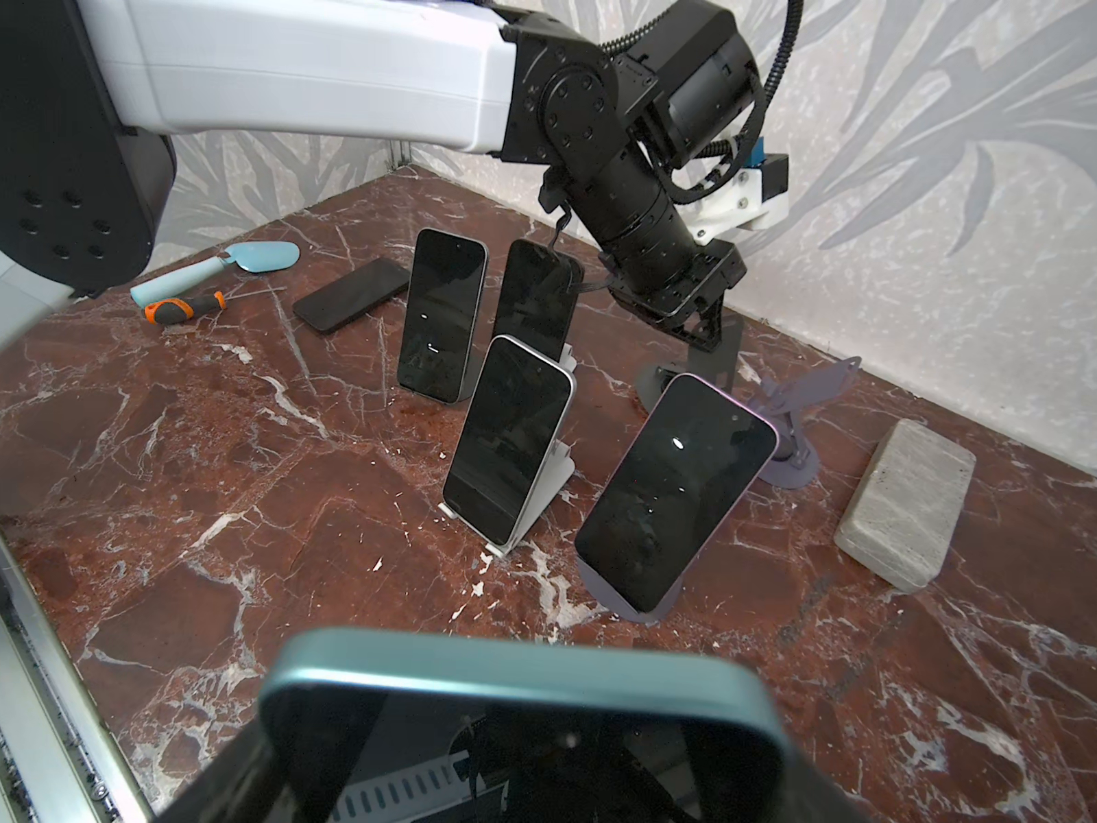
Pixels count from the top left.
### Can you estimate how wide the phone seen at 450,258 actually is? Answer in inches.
~2.7 inches

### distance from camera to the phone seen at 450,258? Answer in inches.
~16.4 inches

